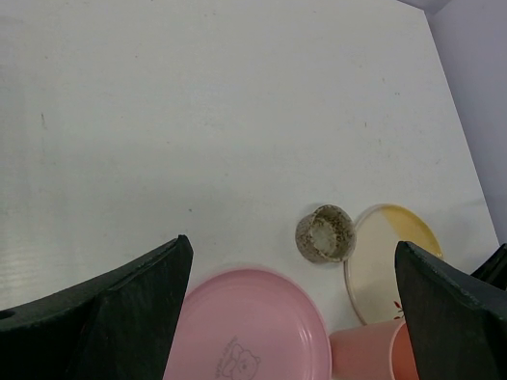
Turned upside down by a half turn, would the image show the salmon-pink cup in its left half?
1: no 2: yes
2

If the image gets a direction arrow showing which way the gripper must move to reach the salmon-pink cup, does it point right or left?
1: right 2: left
1

